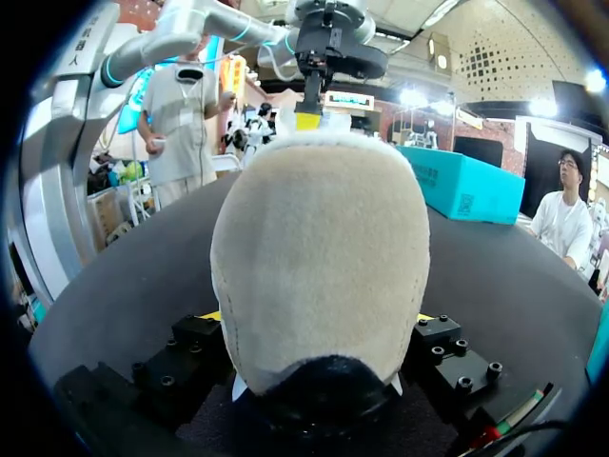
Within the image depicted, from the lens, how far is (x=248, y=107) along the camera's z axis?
449.1 cm

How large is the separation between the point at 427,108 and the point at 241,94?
5.460 m

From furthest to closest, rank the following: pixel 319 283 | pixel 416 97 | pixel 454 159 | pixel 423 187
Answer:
1. pixel 416 97
2. pixel 423 187
3. pixel 454 159
4. pixel 319 283

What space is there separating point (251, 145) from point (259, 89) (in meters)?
4.162

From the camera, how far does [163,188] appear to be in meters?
0.727

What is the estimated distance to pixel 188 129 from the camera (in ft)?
2.309

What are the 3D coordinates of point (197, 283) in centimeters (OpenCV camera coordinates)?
(-11.7, 4.8, 16.6)

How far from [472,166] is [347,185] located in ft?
1.384

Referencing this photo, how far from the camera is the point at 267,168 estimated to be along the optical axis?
0.174 feet

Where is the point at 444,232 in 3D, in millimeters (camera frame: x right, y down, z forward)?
(219, -3, 296)

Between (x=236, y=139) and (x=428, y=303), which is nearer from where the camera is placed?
(x=428, y=303)

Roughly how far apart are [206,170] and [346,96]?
658.2 cm

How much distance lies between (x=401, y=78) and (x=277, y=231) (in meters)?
7.375

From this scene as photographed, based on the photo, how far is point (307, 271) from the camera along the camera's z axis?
5.1 cm

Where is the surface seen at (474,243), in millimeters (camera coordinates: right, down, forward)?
(266, 15, 264)

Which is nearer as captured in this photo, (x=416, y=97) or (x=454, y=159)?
(x=454, y=159)

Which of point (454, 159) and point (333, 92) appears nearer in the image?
point (454, 159)

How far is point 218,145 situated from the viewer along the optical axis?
3.776m

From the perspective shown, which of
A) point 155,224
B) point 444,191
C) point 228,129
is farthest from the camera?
point 228,129

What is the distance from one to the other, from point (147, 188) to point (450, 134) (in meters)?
6.816

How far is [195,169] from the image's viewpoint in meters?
0.794

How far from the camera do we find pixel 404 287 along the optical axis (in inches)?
2.21

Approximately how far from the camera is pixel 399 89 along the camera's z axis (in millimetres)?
4869
